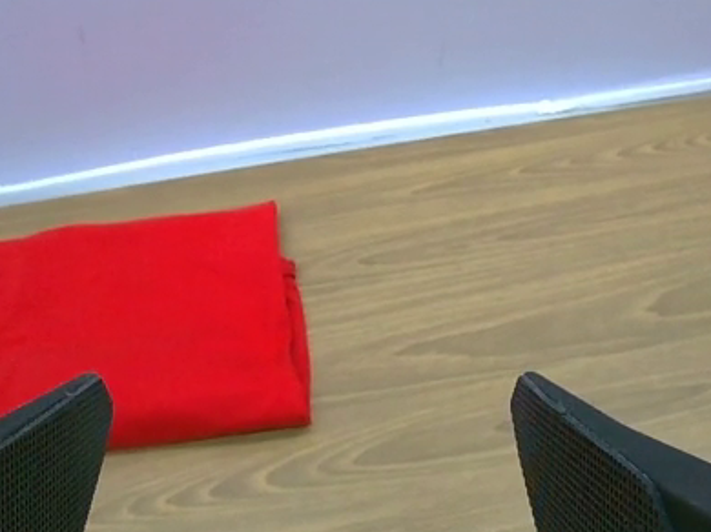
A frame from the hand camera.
Operator: What left-right shift would put the TCP in line with the red cloth @ x=179, y=310?
Robot: left: 10.8 centimetres
Operator: How far must the jaws travel forward to reach the level of the red cloth @ x=179, y=310?
Robot: about 24.8 centimetres
